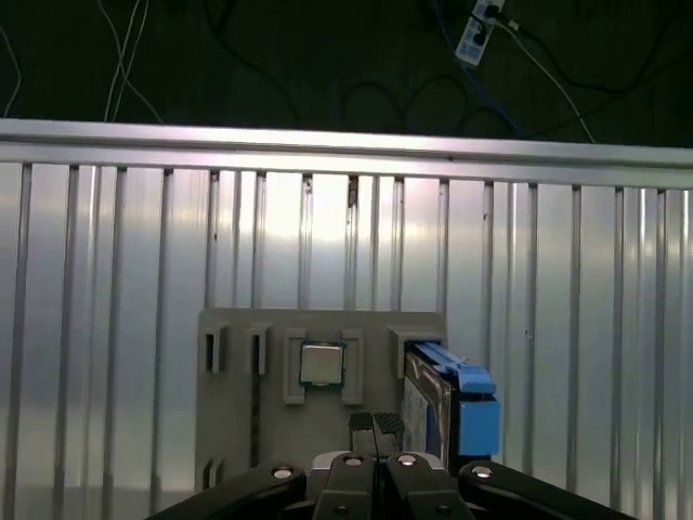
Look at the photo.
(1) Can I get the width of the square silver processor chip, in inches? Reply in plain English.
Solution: For the square silver processor chip, the width is 1.3 in.
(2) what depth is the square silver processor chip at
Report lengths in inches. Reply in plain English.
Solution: In this image, the depth of the square silver processor chip is roughly 13.7 in.
